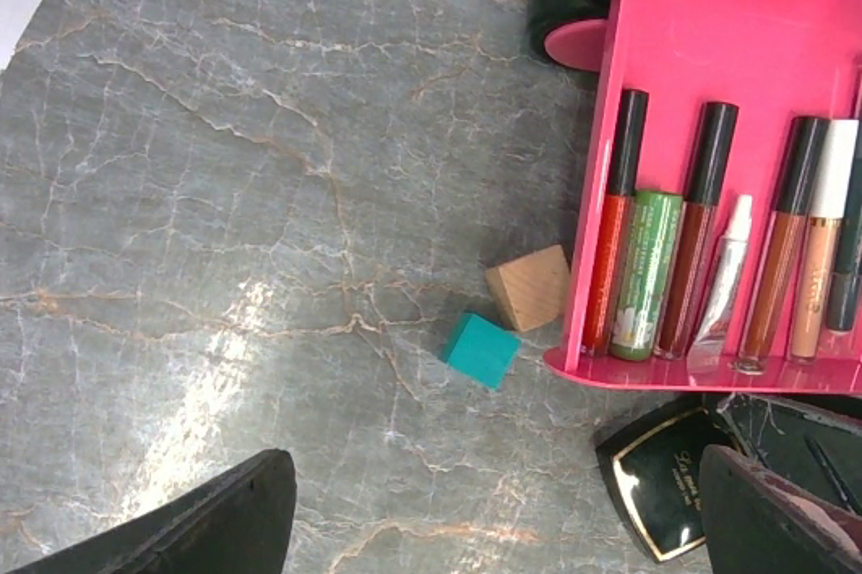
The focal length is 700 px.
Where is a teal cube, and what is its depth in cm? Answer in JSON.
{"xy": [479, 347], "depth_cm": 30.1}
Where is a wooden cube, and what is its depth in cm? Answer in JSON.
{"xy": [528, 287], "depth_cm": 30.0}
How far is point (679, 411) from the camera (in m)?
0.34
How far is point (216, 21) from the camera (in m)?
0.29
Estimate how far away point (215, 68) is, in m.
0.29
